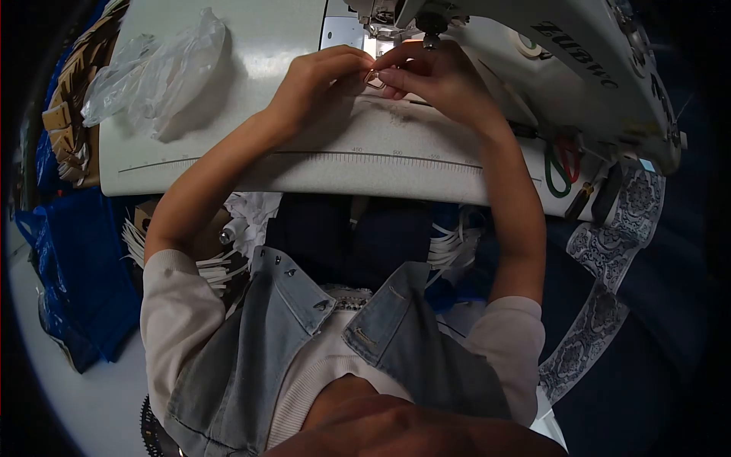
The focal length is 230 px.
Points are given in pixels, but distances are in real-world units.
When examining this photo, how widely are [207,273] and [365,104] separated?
31.25 inches

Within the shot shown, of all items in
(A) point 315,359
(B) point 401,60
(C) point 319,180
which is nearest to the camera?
(B) point 401,60

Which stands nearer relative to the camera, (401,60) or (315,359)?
(401,60)

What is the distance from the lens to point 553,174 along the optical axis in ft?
0.92

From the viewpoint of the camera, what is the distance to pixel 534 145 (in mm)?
272

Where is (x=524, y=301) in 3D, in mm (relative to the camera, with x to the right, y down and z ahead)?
(190, 86, 220)

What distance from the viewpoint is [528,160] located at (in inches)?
11.08

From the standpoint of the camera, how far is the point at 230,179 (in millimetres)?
225

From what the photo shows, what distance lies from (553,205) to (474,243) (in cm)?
72.5

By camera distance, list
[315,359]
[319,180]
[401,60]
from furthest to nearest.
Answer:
[319,180] → [315,359] → [401,60]

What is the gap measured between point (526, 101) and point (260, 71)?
1.214ft

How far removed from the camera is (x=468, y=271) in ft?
3.28

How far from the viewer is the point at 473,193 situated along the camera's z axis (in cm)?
30.1

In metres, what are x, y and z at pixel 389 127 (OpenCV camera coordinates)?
(0.030, -0.124, 0.264)

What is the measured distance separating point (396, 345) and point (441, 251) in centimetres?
68.4

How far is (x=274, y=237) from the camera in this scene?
0.44 metres

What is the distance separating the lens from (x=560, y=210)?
310 millimetres

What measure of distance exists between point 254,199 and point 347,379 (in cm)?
89.8

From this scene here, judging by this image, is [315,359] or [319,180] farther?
[319,180]

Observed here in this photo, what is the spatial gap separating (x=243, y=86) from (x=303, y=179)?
153mm

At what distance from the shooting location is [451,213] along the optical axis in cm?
76.0

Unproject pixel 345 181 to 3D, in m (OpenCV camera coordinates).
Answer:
(-0.024, -0.060, 0.287)

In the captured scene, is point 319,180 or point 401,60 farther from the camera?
point 319,180
